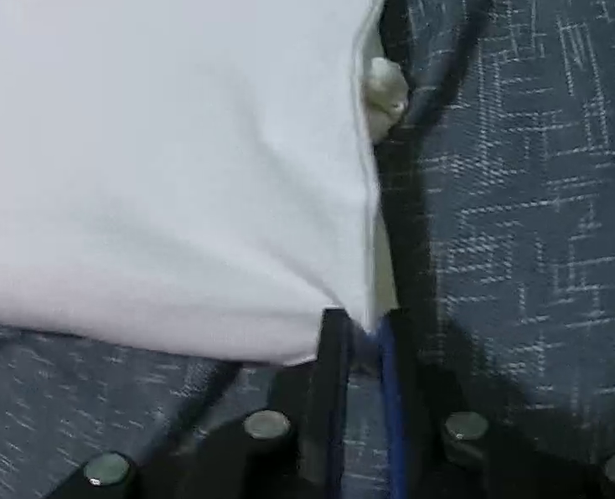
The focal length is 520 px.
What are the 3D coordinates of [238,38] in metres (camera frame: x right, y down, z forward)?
(-0.027, -0.078, 0.181)

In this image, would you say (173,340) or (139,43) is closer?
(173,340)

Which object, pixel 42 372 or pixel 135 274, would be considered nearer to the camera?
pixel 135 274

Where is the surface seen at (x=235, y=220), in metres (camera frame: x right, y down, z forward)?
(-0.022, -0.008, 0.153)

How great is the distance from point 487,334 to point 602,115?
0.229 ft

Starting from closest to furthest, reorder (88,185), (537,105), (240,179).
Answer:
1. (537,105)
2. (240,179)
3. (88,185)

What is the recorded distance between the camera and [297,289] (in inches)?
5.44

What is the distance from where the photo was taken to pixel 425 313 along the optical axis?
13.4 centimetres

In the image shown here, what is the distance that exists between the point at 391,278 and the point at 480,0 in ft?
0.33

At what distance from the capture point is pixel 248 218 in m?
0.15

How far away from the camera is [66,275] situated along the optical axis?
0.590 ft

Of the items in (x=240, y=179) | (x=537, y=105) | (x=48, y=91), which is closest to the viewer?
(x=537, y=105)

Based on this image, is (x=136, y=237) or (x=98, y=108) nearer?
(x=136, y=237)

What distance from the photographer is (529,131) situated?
0.13 metres

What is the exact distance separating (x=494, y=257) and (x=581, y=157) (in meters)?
0.04

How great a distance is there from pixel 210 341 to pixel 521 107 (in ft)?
0.38

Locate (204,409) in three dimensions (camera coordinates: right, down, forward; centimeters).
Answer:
(-3.5, 5.5, 16.6)

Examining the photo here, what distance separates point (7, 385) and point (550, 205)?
0.784ft

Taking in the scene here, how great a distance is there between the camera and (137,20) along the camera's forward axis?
218 mm

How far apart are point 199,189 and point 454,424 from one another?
0.369 feet

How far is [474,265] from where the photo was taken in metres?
0.13

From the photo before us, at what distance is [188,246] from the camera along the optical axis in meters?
0.16

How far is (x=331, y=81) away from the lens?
154 mm
